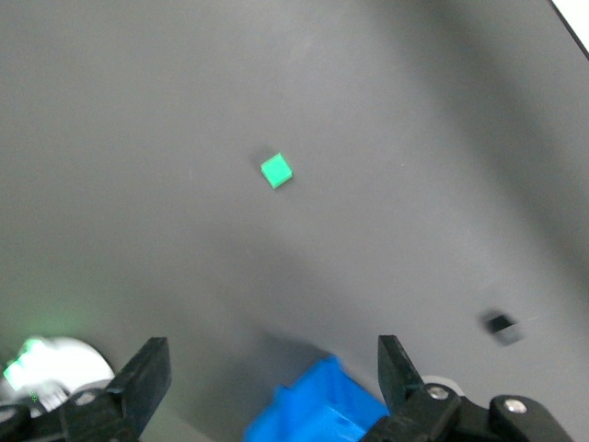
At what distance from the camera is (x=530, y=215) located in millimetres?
588

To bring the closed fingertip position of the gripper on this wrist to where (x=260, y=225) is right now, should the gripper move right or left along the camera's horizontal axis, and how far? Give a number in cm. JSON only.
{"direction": "left", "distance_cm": 5.1}

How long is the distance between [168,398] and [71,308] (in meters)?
0.25

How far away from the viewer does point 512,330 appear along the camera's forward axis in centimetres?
64.1

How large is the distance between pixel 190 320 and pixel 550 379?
2.240 feet

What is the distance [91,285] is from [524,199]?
75.4 cm

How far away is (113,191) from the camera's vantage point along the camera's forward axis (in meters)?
0.58

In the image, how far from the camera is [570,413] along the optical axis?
68.5 cm

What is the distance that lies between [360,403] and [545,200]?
0.46m

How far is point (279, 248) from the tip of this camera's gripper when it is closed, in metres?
0.44

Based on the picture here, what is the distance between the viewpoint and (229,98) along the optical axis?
54.7 cm

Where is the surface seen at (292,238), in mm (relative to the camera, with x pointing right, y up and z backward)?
(-9, -24, -603)

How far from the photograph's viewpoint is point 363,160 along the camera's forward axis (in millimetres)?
569

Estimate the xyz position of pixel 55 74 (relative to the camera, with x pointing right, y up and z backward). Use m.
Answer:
(-0.370, 0.231, -0.540)

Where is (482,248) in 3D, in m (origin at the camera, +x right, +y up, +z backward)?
(0.315, -0.039, -0.603)

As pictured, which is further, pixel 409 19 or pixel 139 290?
pixel 139 290

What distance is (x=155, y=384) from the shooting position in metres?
0.14

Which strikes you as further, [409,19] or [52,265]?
[52,265]

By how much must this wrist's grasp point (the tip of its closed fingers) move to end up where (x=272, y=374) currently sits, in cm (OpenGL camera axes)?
(-3.6, -21.9, -50.5)

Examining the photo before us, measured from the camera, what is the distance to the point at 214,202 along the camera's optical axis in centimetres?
58.8

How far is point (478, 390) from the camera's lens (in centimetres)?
67.5

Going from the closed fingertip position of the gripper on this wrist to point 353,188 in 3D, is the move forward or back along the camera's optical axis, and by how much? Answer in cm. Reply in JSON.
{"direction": "forward", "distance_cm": 41.6}

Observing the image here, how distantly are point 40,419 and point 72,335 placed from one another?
2.172 feet

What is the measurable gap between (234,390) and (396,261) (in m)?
0.39

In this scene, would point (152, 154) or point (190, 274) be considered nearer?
point (152, 154)

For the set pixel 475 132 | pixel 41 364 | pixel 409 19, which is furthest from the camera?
pixel 41 364

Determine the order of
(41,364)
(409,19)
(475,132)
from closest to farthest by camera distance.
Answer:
(409,19) → (475,132) → (41,364)
